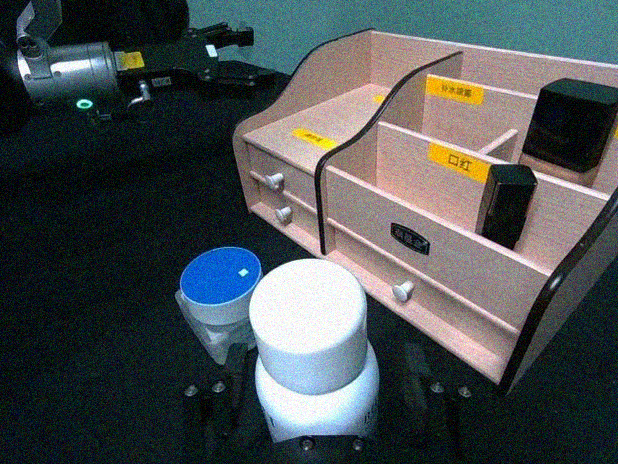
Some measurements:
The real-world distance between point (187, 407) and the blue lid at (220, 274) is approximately 13 cm.
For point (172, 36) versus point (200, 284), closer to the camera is point (200, 284).
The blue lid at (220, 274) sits 26 cm from the camera.
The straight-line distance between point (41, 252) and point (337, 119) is 32 cm.
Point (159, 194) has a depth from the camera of 45 cm.
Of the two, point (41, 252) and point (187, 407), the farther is point (41, 252).
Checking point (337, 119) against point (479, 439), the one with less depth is point (479, 439).
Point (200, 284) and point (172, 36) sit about 89 cm from each other.
